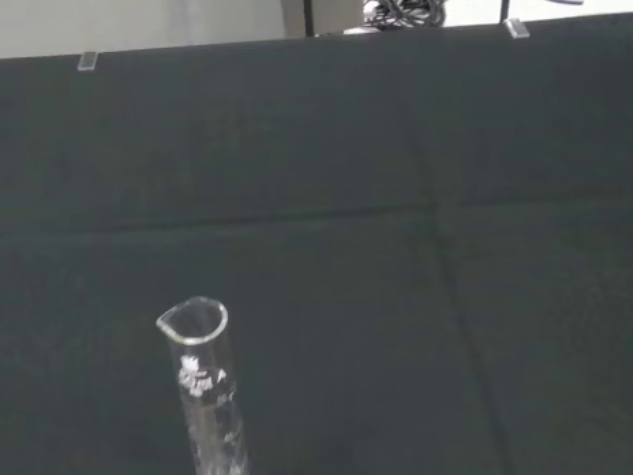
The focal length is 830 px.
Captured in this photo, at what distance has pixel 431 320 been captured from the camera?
0.632 m

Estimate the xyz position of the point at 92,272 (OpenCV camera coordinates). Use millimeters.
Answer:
(-186, 29, 684)

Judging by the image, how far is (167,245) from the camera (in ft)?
2.327

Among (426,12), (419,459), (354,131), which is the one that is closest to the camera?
(419,459)

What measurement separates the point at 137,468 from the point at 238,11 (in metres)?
1.774

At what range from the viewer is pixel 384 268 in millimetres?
679

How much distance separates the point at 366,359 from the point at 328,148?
27.6 cm

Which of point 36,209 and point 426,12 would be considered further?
point 426,12

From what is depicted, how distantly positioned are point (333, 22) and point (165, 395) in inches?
72.70

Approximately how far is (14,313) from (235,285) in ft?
0.571

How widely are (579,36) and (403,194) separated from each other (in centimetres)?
36.5

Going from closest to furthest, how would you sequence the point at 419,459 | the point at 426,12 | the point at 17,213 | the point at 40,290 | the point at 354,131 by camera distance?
the point at 419,459, the point at 40,290, the point at 17,213, the point at 354,131, the point at 426,12

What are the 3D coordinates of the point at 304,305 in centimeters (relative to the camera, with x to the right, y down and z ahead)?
(-0.9, 5.3, 64.8)

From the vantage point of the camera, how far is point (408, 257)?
0.689 m

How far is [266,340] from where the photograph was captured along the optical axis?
62.0 centimetres

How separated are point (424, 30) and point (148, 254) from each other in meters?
0.479

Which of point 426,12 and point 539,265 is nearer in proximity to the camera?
point 539,265

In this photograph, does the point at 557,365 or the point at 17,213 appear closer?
the point at 557,365

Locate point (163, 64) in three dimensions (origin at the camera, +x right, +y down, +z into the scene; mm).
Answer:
(-176, -198, 953)

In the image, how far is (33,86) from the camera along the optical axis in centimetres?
92.5

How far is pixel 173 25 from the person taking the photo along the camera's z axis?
2.135 meters

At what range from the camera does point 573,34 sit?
0.976m

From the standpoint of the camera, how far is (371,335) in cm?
62.1
